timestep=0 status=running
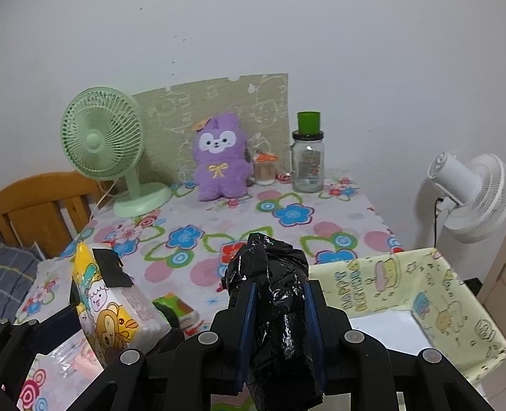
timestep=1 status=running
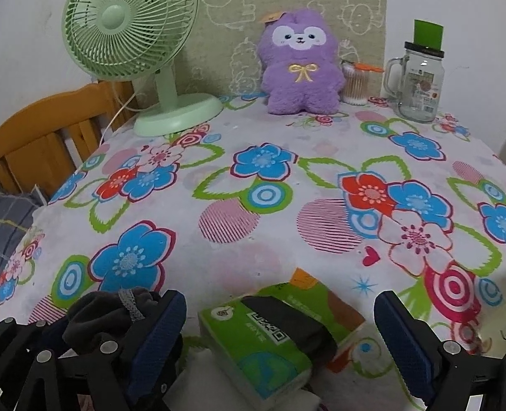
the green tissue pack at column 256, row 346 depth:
10 cm
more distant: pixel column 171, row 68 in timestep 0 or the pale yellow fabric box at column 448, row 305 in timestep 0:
pixel column 171, row 68 in timestep 0
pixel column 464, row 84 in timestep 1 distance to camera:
40 cm
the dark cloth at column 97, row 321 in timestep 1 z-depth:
10 cm
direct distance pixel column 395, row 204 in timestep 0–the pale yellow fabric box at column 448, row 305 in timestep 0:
65 cm
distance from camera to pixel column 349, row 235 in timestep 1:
19 cm
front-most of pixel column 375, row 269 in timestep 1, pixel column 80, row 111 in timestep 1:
pixel column 375, row 269 in timestep 1
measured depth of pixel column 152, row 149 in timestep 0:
70 cm
